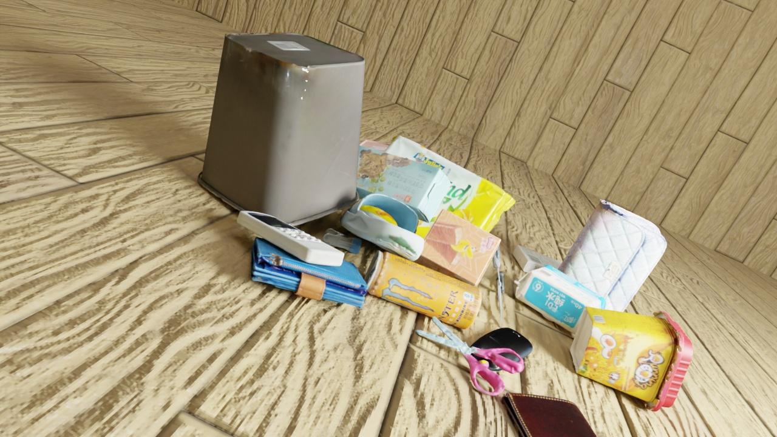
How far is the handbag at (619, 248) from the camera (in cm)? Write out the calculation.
Edges: (656, 225), (605, 308)
Real size ≈ 17.3 cm
Size in pixels = √((656 − 605)² + (308 − 225)²) = 97 px
Focal length ≈ 560 px
Depth = focal length × real size ÷ size in pixels = 560 × 17.3 ÷ 97 = 99.9 cm
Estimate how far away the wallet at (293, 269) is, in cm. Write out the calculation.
Edges: (251, 259), (366, 290)
Real size ≈ 14.0 cm
Size in pixels = √((366 − 251)² + (290 − 259)²) = 119 px
Depth = focal length × real size ÷ size in pixels = 560 × 14.0 ÷ 119 = 65.9 cm
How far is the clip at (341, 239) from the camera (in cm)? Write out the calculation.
Edges: (324, 234), (360, 248)
Real size ≈ 5.6 cm
Size in pixels = √((360 − 324)² + (248 − 234)²) = 39 px
Depth = focal length × real size ÷ size in pixels = 560 × 5.6 ÷ 39 = 80.4 cm
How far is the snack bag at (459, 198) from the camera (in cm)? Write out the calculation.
Edges: (358, 160), (515, 203)
Real size ≈ 27.7 cm
Size in pixels = √((515 − 358)² + (203 − 160)²) = 163 px
Depth = focal length × real size ÷ size in pixels = 560 × 27.7 ÷ 163 = 95.2 cm
